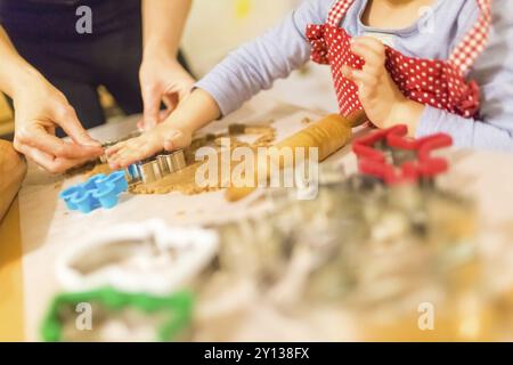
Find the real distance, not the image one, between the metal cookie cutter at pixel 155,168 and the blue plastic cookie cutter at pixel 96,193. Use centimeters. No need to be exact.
8 centimeters
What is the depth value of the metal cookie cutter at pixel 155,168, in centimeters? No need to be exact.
87 centimeters
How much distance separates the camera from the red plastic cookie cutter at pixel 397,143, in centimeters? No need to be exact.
74 centimeters
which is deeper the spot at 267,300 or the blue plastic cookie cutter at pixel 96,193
the blue plastic cookie cutter at pixel 96,193
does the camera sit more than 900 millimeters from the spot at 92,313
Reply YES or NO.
NO
